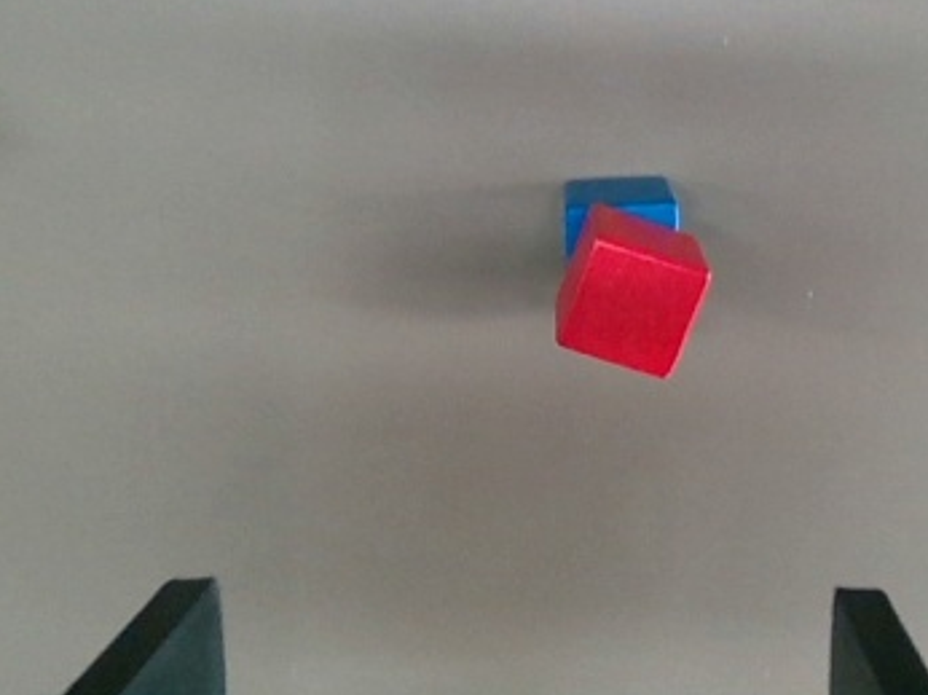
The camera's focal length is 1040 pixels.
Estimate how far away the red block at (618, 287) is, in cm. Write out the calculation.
True size ≈ 5.3 cm
Opposite edges: (569, 270), (696, 315)
Size in pixels = √((696 - 569)² + (315 - 270)²) = 135 px
Depth = focal length × true size / size in pixels = 1040 × 5.3 / 135 = 40.8 cm
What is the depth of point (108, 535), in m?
0.540
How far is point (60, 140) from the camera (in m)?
0.477
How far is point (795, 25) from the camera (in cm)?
47.6
